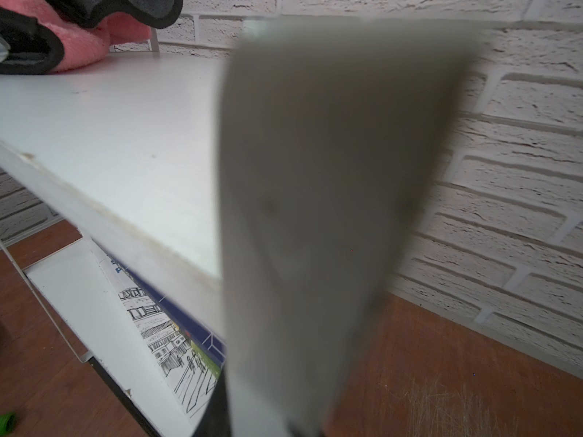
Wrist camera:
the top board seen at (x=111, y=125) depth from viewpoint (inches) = 2.9
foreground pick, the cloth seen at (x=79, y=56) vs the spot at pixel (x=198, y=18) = cloth seen at (x=79, y=56)
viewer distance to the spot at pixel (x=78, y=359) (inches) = 12.8
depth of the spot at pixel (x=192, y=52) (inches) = 19.3
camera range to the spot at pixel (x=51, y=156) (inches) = 2.2
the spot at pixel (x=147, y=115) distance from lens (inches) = 3.4
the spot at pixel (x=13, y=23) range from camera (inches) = 4.0
